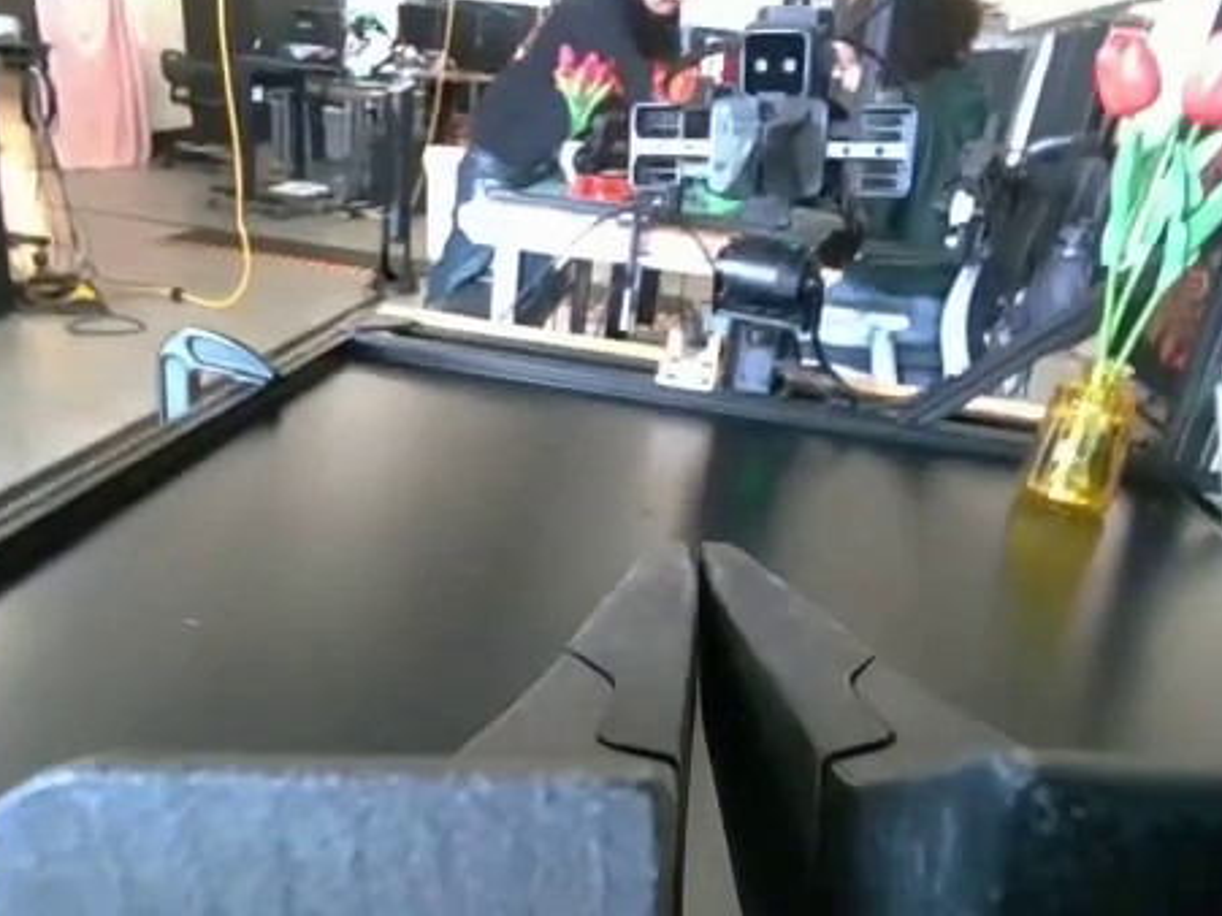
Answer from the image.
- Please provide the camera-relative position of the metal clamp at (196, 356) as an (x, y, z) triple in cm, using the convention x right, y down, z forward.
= (-32.1, -6.0, 66.1)
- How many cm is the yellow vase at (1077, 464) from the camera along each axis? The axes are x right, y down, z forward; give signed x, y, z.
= (33.1, 2.1, 63.5)
